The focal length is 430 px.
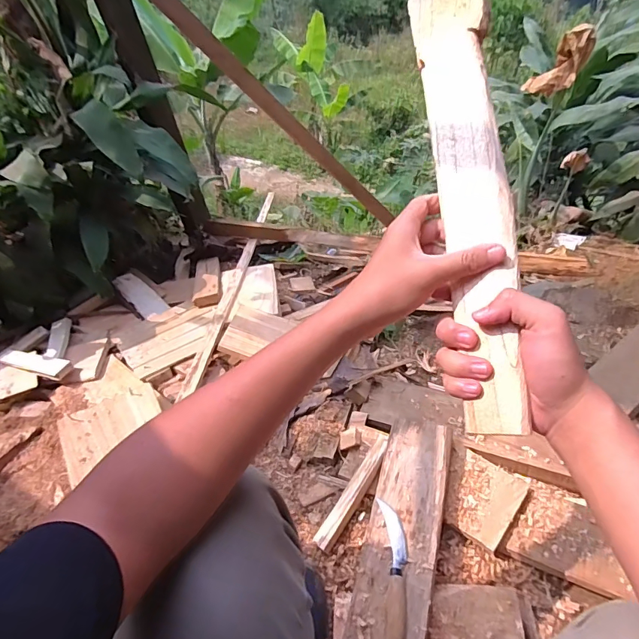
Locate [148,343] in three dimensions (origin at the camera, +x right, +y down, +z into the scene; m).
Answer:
(-0.473, 0.065, 1.180)

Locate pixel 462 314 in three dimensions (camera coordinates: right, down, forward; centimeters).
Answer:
(12.0, -0.4, 35.6)

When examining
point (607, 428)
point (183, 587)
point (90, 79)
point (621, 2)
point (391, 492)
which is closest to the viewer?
point (607, 428)

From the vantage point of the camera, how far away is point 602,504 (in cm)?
29.4

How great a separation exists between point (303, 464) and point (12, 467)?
2.067 ft

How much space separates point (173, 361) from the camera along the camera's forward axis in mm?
1103

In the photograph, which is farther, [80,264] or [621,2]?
[621,2]

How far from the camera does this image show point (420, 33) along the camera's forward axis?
0.407 metres

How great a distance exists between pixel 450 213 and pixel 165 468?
310 mm

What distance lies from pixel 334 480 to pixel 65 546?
2.104 feet

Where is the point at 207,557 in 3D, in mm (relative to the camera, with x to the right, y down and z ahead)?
(-90, 192, 344)

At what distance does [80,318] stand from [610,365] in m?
1.436

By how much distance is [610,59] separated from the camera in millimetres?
1932

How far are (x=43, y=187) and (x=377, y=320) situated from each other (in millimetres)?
1062

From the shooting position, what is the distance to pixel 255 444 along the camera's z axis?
346 millimetres

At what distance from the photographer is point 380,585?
64.5 cm

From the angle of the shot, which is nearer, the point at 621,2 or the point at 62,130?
the point at 62,130

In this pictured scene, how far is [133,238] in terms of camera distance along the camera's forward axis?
1.583 m

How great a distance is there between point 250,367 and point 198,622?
0.655 feet

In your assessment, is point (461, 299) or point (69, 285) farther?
point (69, 285)

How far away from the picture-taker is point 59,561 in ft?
0.873

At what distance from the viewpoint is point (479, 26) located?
37.4cm

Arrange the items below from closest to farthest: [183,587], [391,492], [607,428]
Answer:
[607,428], [183,587], [391,492]
